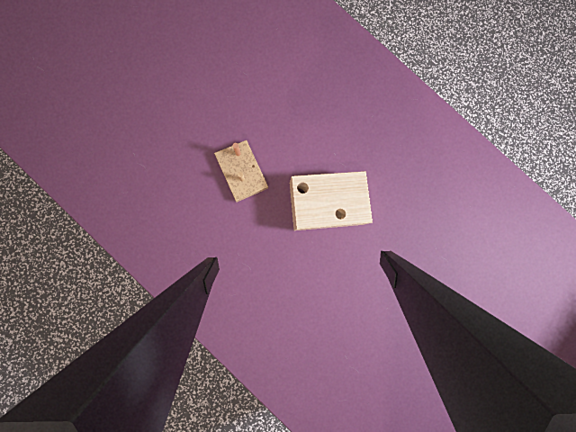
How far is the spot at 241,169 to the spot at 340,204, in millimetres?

156

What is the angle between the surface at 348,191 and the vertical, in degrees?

90

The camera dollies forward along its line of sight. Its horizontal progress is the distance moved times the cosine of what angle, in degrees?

82

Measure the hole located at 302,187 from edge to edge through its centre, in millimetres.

17

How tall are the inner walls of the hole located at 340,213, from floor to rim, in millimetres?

21

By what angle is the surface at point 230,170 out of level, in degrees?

0

